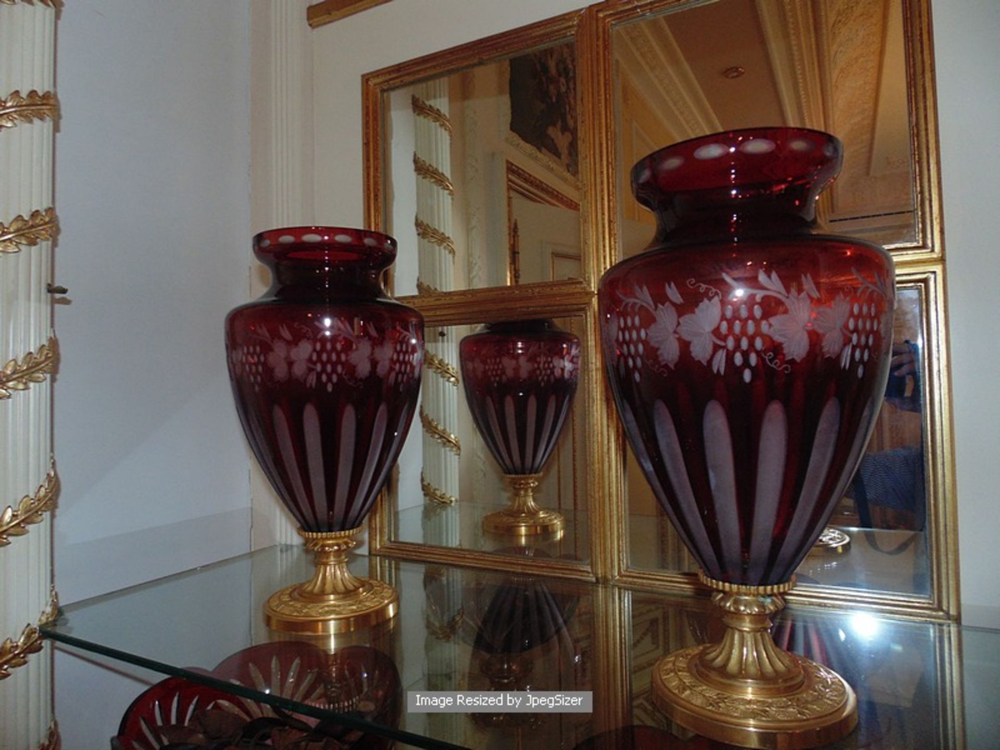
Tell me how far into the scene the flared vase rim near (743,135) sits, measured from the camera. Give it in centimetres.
around 58 centimeters
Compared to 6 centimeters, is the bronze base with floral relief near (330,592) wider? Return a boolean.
true
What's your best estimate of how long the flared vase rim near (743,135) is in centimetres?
around 15 centimeters
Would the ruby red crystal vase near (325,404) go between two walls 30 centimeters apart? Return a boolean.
true
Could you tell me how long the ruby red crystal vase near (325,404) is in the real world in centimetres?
around 39 centimeters
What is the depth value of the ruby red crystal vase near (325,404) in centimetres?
around 76 centimeters
